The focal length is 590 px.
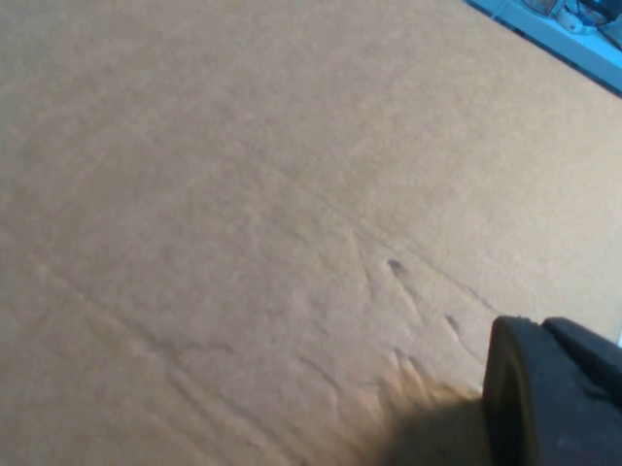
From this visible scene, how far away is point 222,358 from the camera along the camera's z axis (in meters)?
0.12

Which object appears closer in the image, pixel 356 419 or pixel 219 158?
pixel 356 419

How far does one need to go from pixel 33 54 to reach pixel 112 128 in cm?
3.2

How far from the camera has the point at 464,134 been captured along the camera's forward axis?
0.651 ft

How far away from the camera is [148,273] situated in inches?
4.98

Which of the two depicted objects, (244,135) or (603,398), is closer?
(603,398)

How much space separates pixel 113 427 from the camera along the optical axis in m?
0.10

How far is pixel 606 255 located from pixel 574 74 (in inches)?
4.19

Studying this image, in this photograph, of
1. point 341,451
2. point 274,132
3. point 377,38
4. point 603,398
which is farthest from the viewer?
point 377,38

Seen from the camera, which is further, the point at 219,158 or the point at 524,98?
the point at 524,98

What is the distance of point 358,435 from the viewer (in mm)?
119

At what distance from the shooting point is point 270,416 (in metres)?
0.12

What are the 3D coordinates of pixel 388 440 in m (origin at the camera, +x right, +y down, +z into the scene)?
(0.015, 0.041, 0.121)

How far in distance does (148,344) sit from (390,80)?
0.427 ft

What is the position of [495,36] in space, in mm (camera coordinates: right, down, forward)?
(77, -86, 252)

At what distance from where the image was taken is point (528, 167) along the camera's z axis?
19.9 cm

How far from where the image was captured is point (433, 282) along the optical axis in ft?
0.50

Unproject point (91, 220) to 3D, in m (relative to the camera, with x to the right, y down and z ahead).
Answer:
(-0.049, -0.004, 0.130)

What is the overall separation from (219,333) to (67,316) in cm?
2.9

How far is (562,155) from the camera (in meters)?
0.21

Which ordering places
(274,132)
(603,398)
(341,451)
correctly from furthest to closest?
1. (274,132)
2. (341,451)
3. (603,398)

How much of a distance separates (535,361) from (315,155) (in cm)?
9.0

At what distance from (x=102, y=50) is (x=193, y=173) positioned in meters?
0.05
